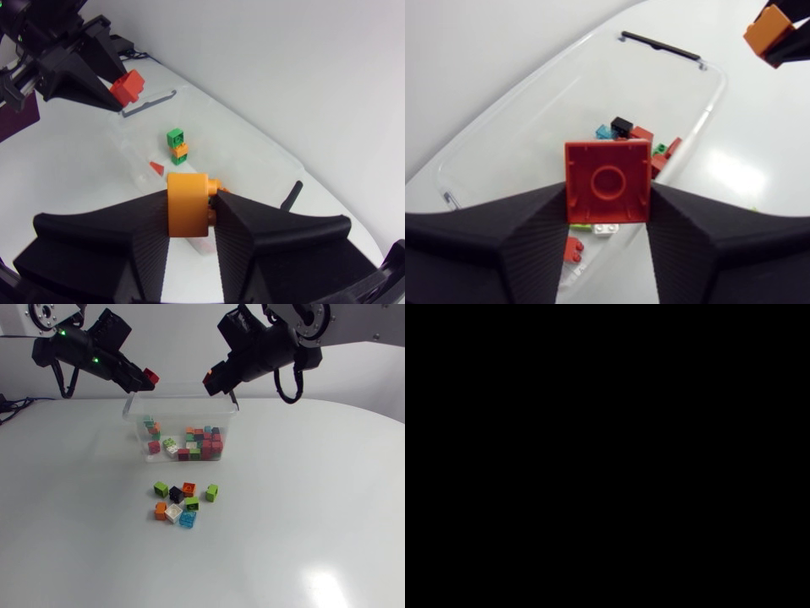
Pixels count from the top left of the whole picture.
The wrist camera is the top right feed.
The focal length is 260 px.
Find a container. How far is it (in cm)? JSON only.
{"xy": [538, 114], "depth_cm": 30.0}
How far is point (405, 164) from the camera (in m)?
0.411
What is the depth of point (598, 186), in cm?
9.2
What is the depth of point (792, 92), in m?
0.456
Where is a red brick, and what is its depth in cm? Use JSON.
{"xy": [608, 180], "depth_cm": 9.2}
